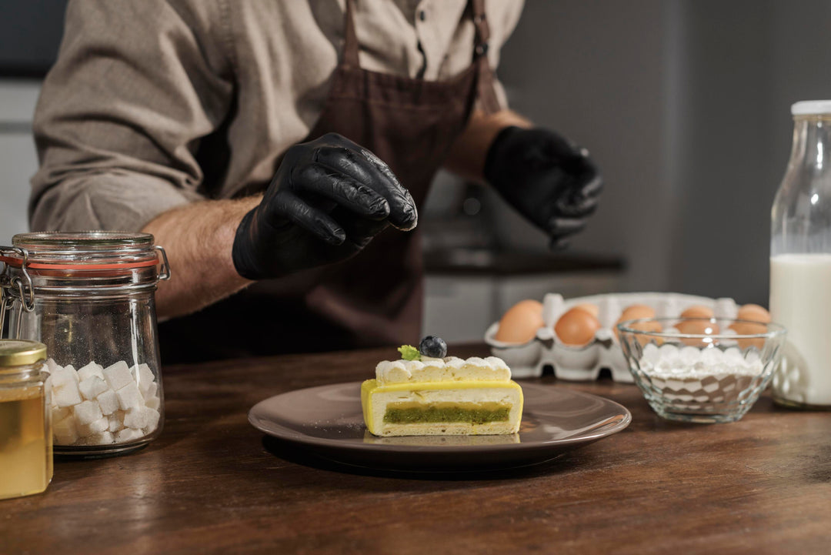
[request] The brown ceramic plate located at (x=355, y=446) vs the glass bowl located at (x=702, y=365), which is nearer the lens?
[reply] The brown ceramic plate is closer.
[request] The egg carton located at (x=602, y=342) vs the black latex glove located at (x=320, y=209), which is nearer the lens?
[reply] The black latex glove is closer.
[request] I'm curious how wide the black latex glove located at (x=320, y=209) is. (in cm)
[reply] Looks like 8.9cm.
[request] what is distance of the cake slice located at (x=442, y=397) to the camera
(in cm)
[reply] Roughly 93.5cm from the viewpoint.
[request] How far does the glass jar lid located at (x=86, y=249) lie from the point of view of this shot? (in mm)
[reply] 887mm from the camera.
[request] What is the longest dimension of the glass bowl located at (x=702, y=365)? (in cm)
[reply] I make the glass bowl located at (x=702, y=365) about 11.7cm.
